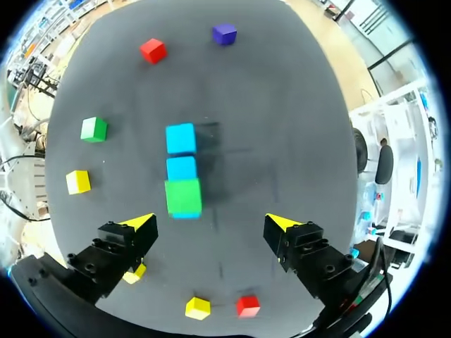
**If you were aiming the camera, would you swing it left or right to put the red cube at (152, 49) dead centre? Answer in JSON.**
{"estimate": "left"}

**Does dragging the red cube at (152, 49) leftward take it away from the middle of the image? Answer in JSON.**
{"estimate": "yes"}

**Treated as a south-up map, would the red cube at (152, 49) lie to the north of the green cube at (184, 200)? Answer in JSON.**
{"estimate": "no"}

